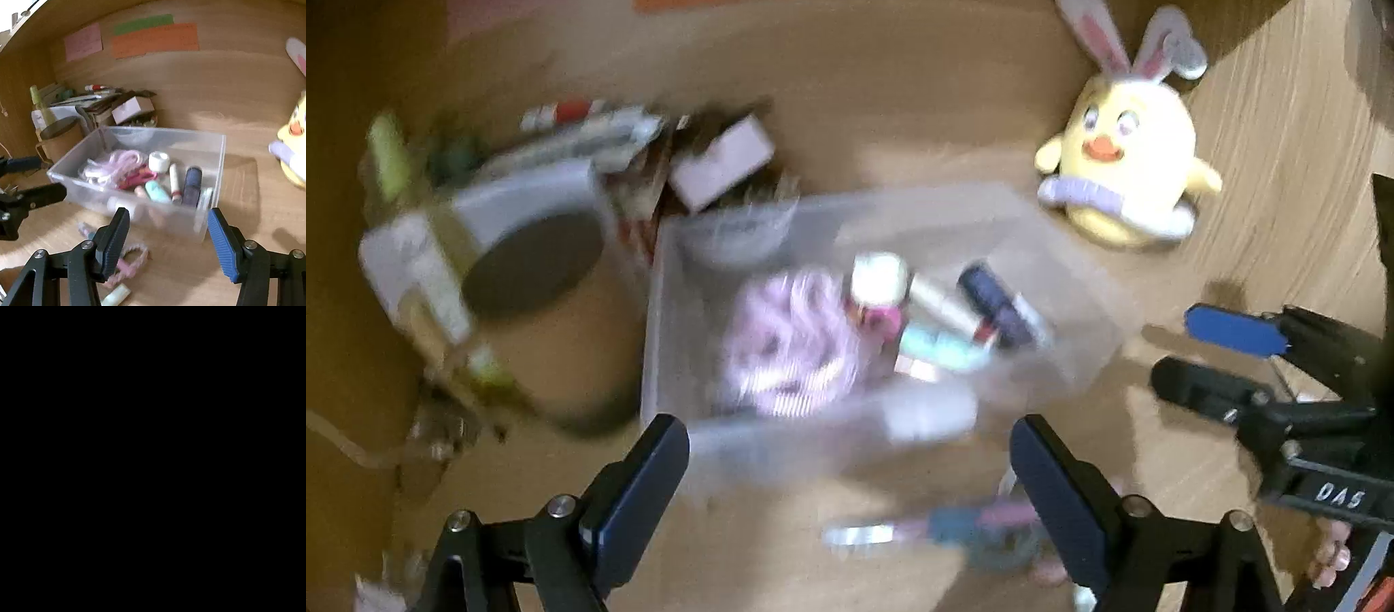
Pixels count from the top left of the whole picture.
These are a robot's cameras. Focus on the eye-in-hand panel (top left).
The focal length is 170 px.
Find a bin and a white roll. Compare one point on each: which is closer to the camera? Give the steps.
Bin: pixel (203, 215), depth ~ 16.2 cm
White roll: pixel (158, 161), depth ~ 29.6 cm
Comparison: 16.2 < 29.6
Closer: bin
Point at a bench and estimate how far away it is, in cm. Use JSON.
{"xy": [194, 276], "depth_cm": 17.1}
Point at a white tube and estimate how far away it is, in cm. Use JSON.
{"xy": [174, 181], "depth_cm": 27.3}
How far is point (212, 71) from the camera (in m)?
0.301
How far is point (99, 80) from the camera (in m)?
0.394
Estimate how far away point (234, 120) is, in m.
0.350
